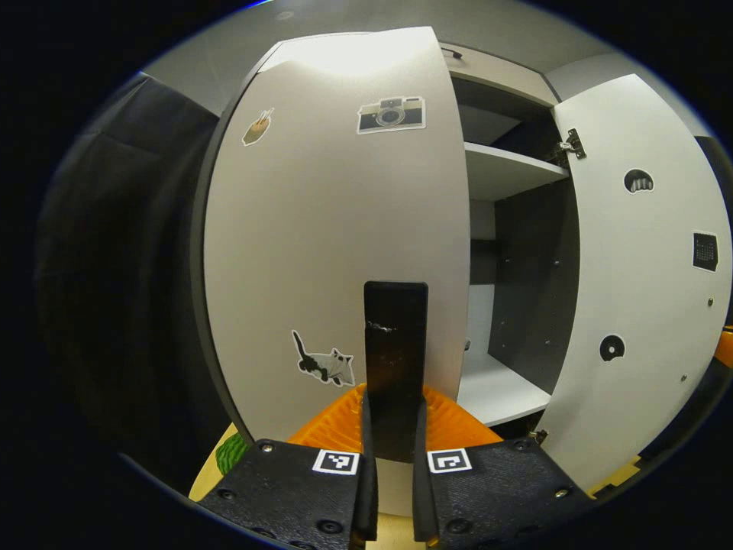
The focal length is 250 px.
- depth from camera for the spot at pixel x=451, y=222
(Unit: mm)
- 162 millimeters.
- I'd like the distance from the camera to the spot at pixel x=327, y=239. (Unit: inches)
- 7.3 inches.
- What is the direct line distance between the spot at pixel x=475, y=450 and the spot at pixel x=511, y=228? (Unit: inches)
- 19.7 inches.
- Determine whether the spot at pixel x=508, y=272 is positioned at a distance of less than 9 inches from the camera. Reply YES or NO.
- NO.
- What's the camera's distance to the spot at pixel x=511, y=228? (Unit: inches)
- 17.4 inches.
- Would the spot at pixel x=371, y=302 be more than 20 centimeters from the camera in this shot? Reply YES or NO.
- NO.
